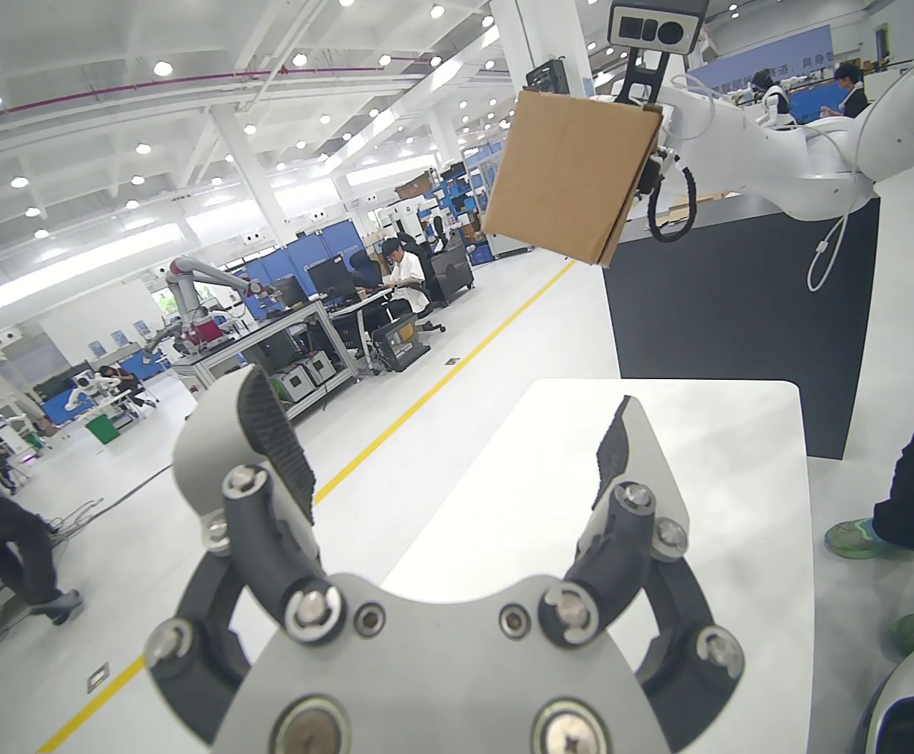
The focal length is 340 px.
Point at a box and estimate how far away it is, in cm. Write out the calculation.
Position in the image: (573, 163)
Edges: (503, 153), (634, 191)
Span in the image = √((634 - 503)² + (191 - 153)²) = 136 px
True span ≈ 7.7 cm
Distance from the camera = focal length × true span / span in the image = 340 × 7.7 / 136 = 19.2 cm
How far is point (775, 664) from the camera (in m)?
0.332
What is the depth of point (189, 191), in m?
6.197
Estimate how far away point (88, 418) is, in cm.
510.3
